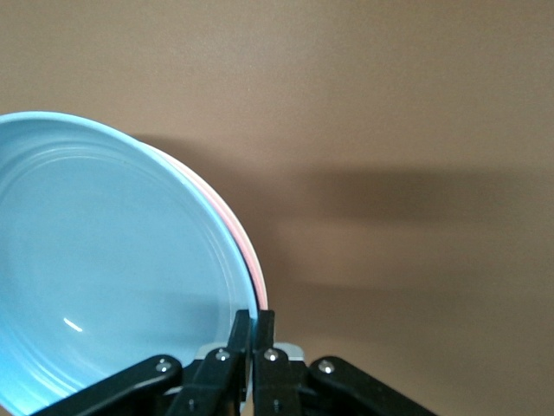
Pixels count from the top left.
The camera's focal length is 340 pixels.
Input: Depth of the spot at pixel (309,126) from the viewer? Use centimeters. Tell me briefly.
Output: The spot at pixel (309,126) sits about 18.4 cm away.
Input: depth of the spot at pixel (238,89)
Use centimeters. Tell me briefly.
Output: It's 18.3 cm away.
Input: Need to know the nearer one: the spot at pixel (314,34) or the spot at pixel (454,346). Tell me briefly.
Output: The spot at pixel (314,34) is the nearer one.
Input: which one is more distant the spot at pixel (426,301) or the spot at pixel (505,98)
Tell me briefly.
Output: The spot at pixel (426,301) is the farther one.
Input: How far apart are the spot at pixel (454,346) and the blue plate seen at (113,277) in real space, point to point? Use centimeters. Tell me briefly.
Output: Roughly 20.5 cm in a straight line.
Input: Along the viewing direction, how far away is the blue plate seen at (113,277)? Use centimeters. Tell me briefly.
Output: It's about 18.2 cm away.
